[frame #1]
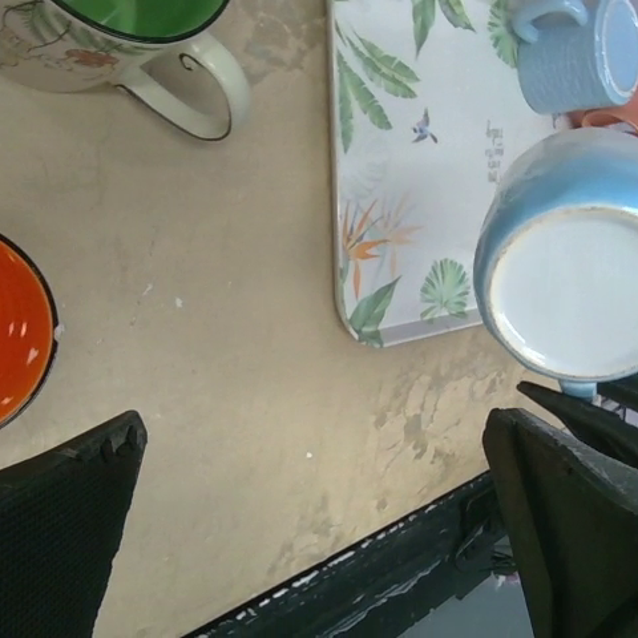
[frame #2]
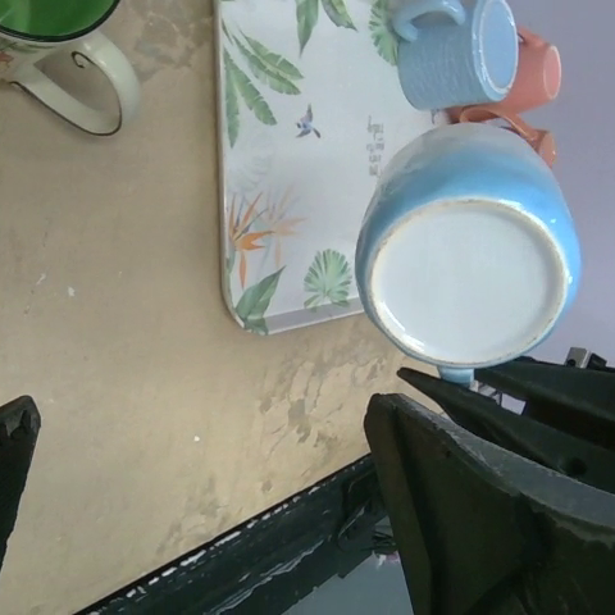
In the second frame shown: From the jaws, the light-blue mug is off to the right as seen in the photo.
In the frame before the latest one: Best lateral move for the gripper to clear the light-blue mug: left.
